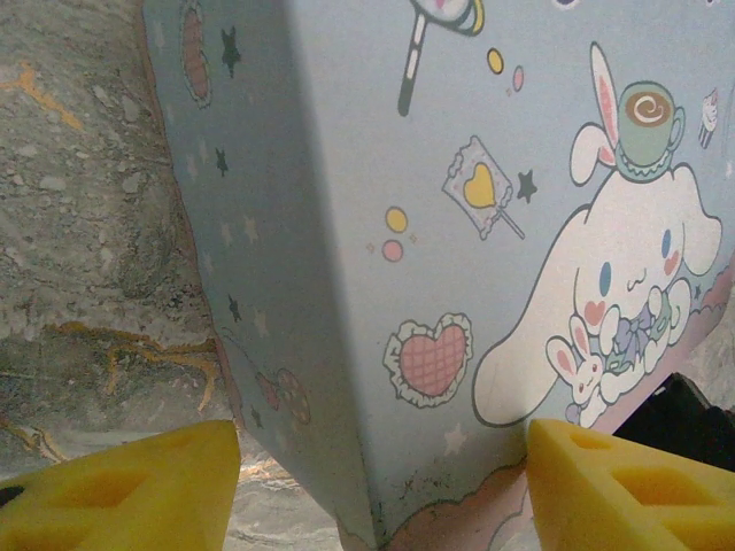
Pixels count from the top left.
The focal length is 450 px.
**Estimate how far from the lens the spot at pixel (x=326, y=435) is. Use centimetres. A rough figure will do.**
Around 8cm.

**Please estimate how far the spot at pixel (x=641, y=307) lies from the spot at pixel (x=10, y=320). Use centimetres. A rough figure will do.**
15cm or so.

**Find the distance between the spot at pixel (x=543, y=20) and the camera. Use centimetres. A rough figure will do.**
Depth: 8cm.

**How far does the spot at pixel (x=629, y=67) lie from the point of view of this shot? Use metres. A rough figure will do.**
It's 0.09m away.

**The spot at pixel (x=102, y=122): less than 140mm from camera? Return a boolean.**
true

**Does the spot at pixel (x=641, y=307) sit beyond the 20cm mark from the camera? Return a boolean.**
false

